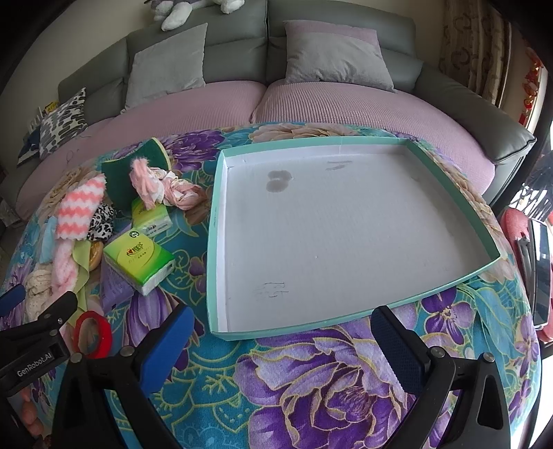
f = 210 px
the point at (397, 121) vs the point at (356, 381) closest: the point at (356, 381)
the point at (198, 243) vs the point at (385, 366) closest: the point at (385, 366)
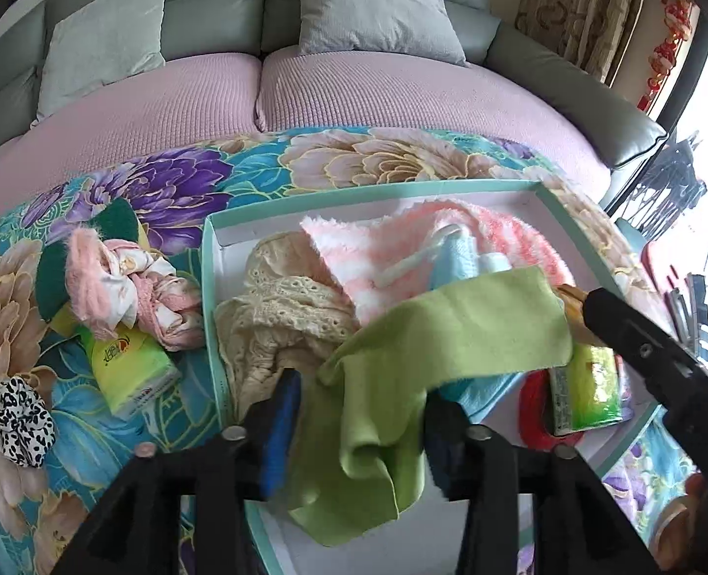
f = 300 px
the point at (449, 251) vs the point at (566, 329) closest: the point at (566, 329)
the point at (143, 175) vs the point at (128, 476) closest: the point at (128, 476)
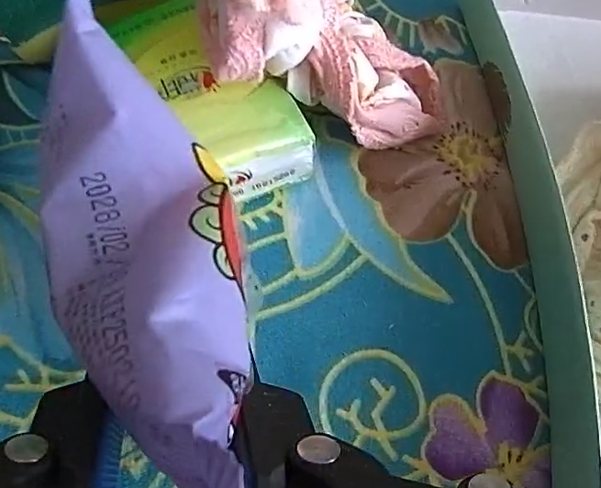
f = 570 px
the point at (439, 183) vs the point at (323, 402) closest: the point at (323, 402)
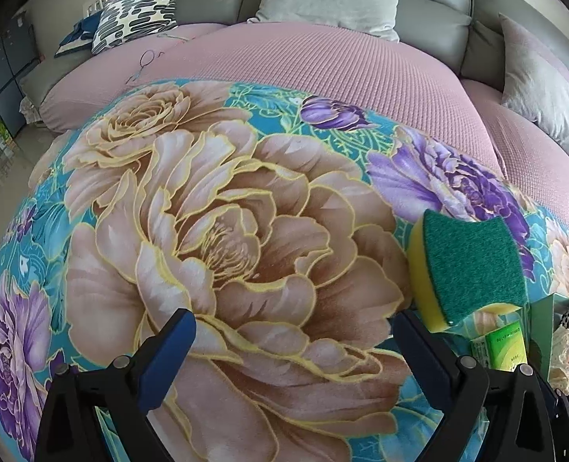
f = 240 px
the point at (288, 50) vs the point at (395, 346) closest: the point at (395, 346)
